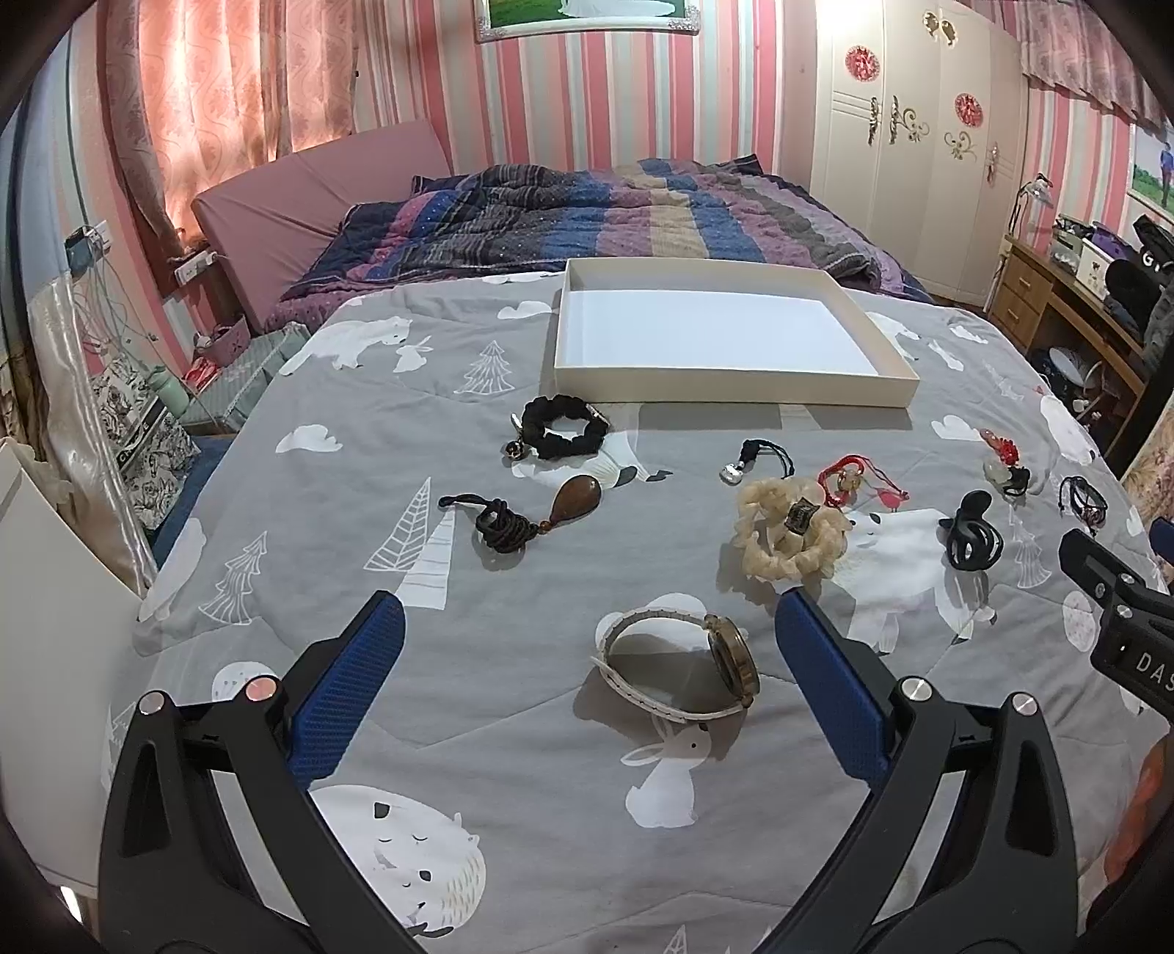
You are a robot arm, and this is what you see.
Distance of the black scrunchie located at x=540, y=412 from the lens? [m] 0.33 m
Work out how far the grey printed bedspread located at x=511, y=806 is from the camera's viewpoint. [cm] 17 cm
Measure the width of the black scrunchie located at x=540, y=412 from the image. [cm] 6 cm
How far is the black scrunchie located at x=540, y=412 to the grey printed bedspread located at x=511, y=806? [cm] 26 cm
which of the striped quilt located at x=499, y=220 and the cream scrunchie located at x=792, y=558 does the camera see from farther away the striped quilt
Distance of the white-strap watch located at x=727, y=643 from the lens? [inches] 7 in
